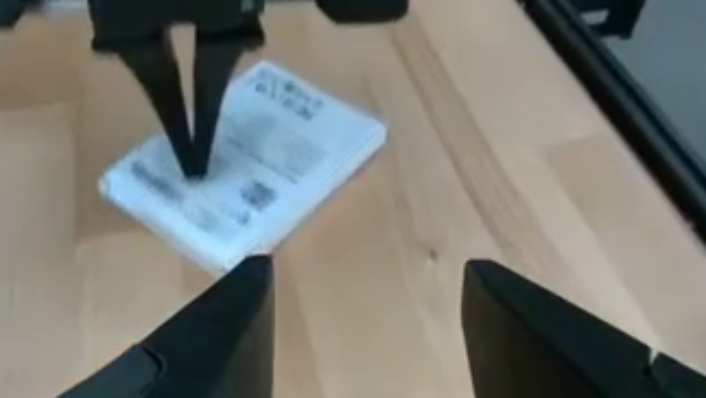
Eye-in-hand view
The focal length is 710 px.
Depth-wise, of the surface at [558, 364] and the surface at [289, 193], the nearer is the surface at [558, 364].
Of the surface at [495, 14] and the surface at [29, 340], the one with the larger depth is the surface at [495, 14].
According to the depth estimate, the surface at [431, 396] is 28.3 cm from the camera.
